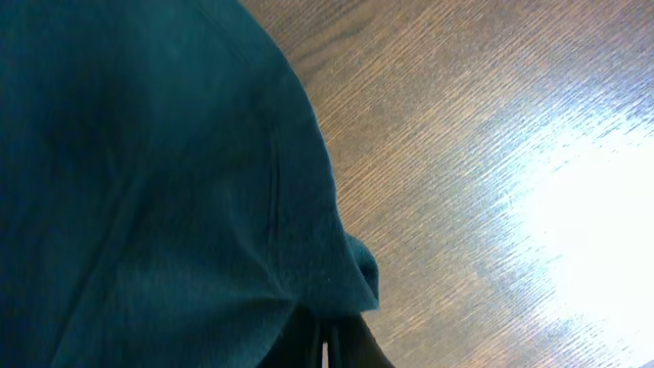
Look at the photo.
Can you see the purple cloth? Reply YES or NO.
NO
Range to the cloth at <154, 184>?
24.1 cm
